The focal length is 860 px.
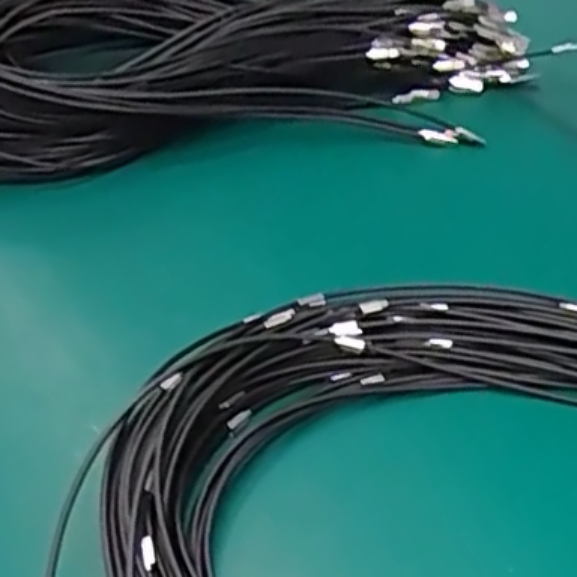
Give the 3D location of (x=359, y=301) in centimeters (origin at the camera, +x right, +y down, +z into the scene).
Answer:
(4.2, 0.8, 50.5)

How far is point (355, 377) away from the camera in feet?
1.644

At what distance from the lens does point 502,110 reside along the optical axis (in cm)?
78.1

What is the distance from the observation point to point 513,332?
19.35 inches

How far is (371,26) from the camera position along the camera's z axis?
0.740 meters

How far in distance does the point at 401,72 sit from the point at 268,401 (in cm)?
38.5

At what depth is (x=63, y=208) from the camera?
681mm

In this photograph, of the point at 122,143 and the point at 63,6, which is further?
the point at 63,6

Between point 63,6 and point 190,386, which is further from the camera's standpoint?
point 63,6

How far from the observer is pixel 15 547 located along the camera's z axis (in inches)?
34.56

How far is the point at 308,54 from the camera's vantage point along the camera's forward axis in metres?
0.730

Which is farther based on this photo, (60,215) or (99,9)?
(99,9)

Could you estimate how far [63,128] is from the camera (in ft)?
2.212

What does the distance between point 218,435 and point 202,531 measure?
0.063 m

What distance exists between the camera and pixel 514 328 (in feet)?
1.612

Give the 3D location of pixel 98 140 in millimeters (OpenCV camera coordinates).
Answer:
(-144, -112, 682)

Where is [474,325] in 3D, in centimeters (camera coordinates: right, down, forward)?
(10.9, 2.2, 50.0)

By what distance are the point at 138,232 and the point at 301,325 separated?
0.248m

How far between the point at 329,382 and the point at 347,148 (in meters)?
0.271

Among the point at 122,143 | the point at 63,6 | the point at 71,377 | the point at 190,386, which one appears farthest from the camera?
the point at 71,377

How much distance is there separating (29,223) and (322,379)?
0.343 meters

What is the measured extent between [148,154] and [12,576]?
46.9 centimetres

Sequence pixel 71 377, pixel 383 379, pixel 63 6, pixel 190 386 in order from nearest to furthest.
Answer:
pixel 190 386 < pixel 383 379 < pixel 63 6 < pixel 71 377
